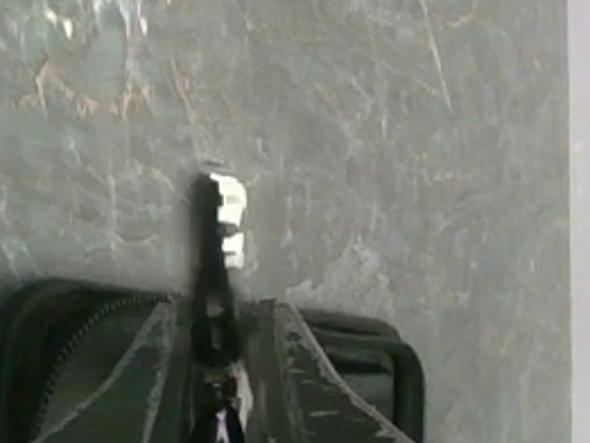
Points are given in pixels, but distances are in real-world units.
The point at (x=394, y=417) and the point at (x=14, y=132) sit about 8 in from each other.
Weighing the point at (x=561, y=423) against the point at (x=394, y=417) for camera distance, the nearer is the point at (x=394, y=417).
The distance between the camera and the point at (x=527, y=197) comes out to 26 in.
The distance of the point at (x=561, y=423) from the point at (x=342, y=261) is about 17 in.
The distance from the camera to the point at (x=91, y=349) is 8 in.
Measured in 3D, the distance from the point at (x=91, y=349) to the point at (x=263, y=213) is 4 in.
